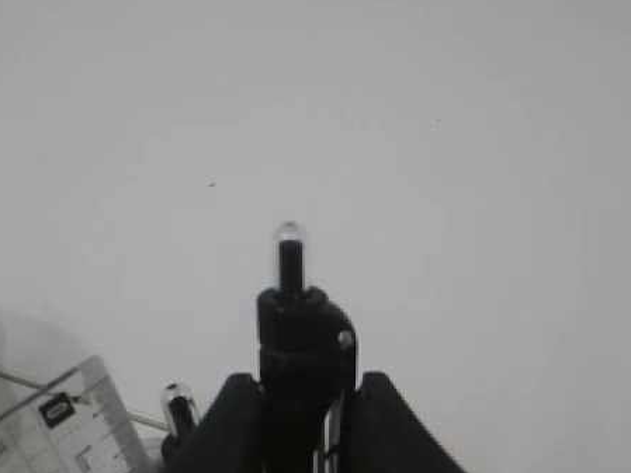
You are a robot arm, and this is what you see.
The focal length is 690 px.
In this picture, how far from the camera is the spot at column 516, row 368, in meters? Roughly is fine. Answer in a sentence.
The depth of the spot at column 516, row 368 is 0.31 m.

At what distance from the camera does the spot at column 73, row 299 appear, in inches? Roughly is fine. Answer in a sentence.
The spot at column 73, row 299 is at a depth of 14 in.

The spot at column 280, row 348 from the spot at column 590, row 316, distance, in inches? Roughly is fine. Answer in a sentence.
Measured point to point, the spot at column 280, row 348 and the spot at column 590, row 316 are 10 in apart.

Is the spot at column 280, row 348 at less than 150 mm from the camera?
yes

